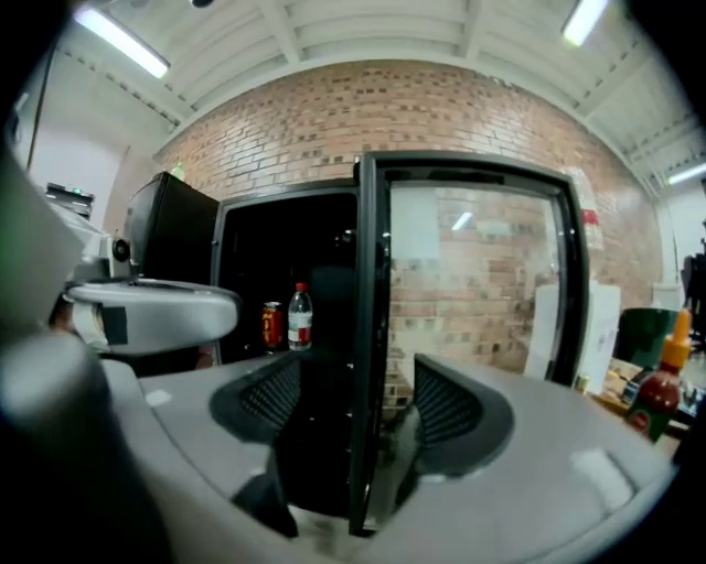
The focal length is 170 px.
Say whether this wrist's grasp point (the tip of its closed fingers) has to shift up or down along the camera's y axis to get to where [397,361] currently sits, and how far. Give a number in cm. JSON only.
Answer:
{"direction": "down", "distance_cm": 7.1}

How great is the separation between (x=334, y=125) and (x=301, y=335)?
97.9cm

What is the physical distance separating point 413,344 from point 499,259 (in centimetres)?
17.8

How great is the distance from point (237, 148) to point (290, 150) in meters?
0.454

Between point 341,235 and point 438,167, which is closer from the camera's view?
point 438,167

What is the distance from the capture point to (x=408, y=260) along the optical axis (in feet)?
0.729

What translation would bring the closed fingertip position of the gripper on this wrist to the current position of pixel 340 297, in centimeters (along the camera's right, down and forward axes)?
(-4.1, 2.6, 48.5)

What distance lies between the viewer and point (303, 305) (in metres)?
0.412

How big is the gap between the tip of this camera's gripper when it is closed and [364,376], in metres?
0.119

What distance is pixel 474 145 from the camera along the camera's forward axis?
1.914 ft

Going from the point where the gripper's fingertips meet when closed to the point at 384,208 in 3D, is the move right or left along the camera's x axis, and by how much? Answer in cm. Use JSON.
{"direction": "right", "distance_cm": 4.8}

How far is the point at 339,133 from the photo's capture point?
2.230ft

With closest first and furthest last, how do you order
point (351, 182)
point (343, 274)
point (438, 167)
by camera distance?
point (438, 167)
point (351, 182)
point (343, 274)

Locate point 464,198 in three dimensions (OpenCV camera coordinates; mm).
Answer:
(163, -114, 206)

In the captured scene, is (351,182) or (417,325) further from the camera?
(351,182)

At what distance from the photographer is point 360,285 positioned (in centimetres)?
20.1

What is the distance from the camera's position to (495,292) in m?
0.199

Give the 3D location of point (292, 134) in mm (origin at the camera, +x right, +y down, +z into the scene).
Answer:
(-333, -773, 718)

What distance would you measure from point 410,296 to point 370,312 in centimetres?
6.5

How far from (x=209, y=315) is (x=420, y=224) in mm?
245

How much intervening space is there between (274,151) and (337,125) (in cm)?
36.5

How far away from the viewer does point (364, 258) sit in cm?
20.2

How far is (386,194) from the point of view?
0.213 metres

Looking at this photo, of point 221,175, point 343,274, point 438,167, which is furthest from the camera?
point 221,175

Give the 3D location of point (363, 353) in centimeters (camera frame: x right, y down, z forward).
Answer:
(1.2, 9.6, 19.6)

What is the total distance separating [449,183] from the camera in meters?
0.206
